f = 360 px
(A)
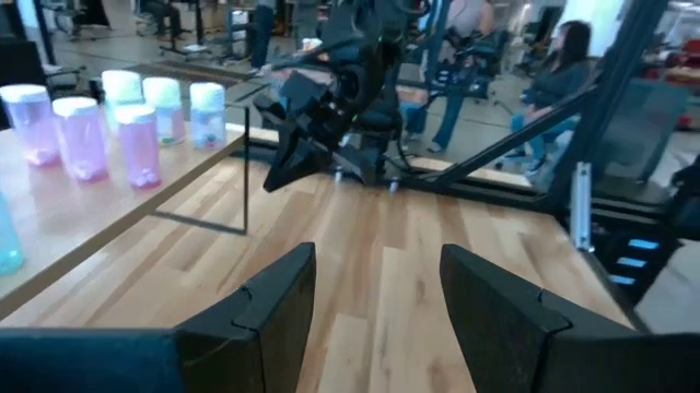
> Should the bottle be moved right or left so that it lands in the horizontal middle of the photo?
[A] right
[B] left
A
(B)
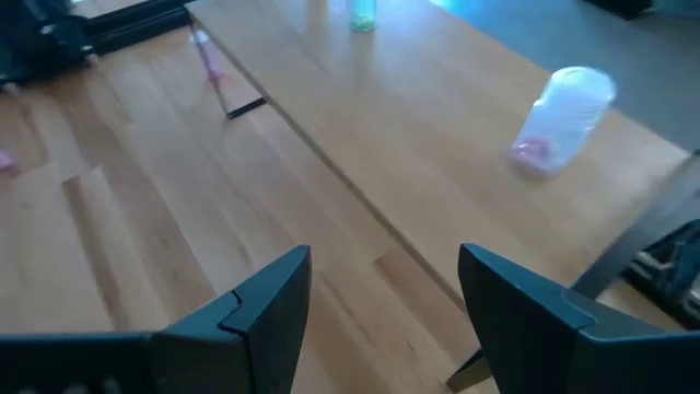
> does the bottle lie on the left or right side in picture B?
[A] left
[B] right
B
